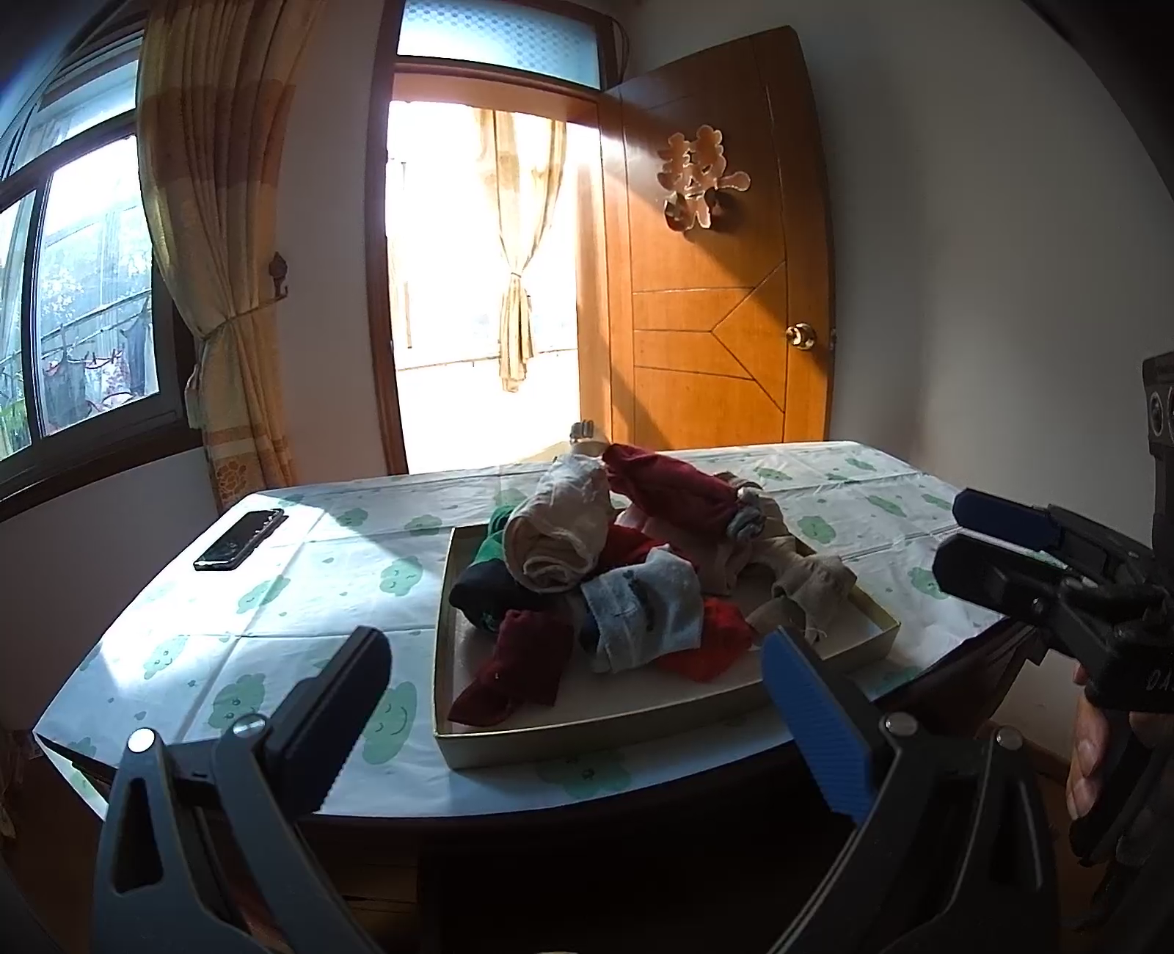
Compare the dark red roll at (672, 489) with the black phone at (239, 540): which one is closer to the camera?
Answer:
the dark red roll
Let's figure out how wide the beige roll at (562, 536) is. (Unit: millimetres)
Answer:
66 mm
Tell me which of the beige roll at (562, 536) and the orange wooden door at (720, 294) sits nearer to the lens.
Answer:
the beige roll
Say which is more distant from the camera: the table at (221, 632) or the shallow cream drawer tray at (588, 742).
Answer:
the table
